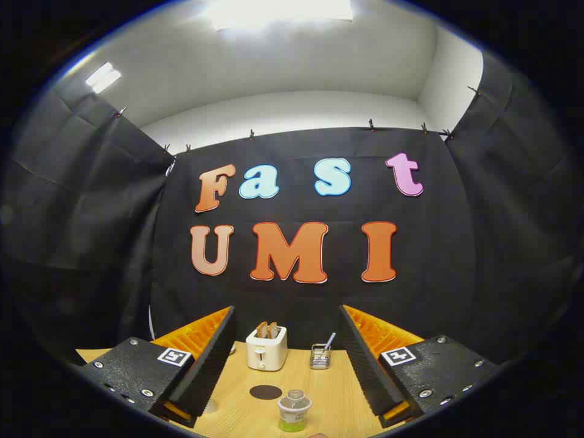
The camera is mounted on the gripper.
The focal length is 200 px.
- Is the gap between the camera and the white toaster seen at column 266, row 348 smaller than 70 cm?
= yep
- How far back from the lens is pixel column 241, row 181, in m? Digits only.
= 1.090
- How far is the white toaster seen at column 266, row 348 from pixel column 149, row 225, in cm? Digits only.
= 112.8
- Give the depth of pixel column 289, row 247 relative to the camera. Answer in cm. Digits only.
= 85.1
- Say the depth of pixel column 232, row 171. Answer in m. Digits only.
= 1.146
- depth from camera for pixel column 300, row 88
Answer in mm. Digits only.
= 1885
